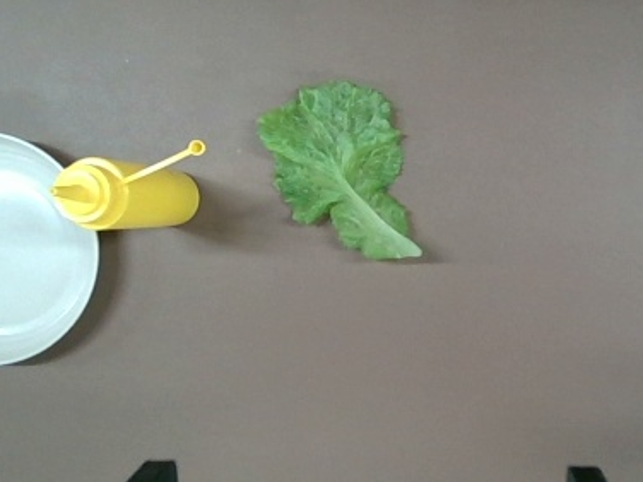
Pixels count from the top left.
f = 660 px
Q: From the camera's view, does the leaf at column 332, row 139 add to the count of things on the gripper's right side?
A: no
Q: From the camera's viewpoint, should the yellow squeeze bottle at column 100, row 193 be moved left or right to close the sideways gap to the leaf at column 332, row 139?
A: right
